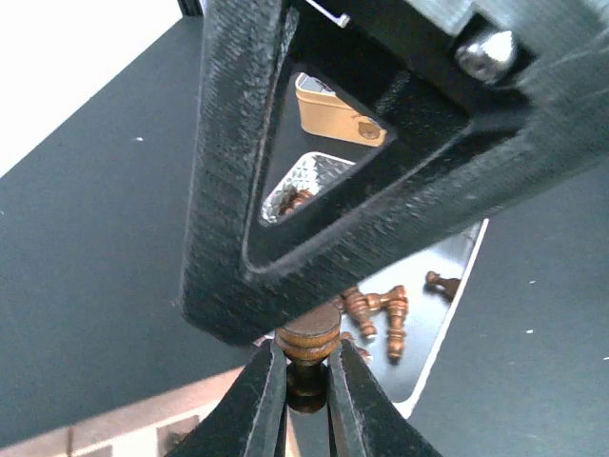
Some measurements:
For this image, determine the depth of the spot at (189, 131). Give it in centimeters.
It's roughly 47.7 centimeters from the lens.
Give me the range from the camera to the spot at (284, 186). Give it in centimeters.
It's roughly 34.1 centimeters from the lens.
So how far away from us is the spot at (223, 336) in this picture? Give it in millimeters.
70 millimeters or so.
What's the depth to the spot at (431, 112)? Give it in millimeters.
65 millimeters from the camera.
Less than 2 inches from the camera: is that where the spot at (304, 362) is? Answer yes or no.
No.
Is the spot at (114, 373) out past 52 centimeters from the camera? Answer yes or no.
No.
